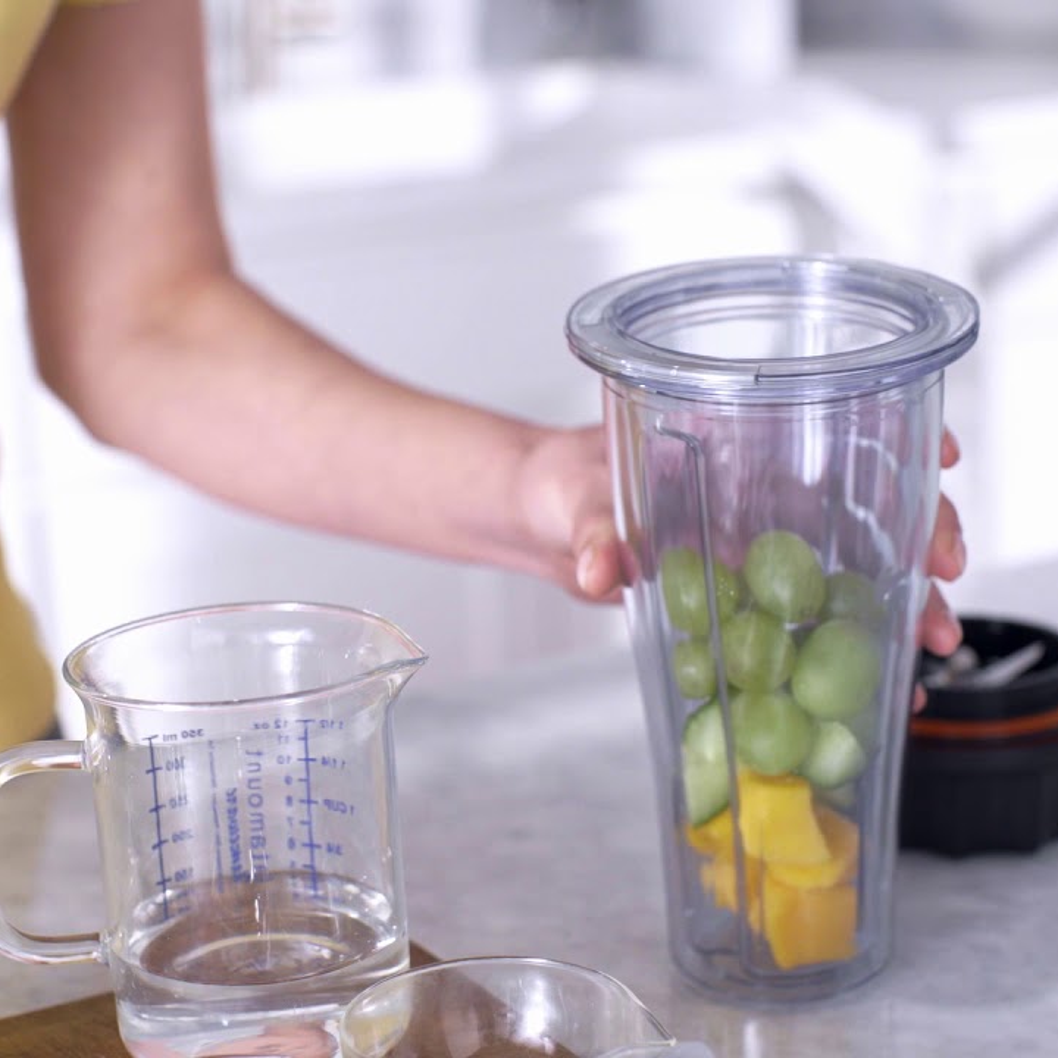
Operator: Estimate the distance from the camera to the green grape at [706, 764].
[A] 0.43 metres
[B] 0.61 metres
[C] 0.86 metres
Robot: C
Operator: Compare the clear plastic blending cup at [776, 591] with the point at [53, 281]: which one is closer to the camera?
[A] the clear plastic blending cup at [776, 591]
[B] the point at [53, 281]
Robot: A
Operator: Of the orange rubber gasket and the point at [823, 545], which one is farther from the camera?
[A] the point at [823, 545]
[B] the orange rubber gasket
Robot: B
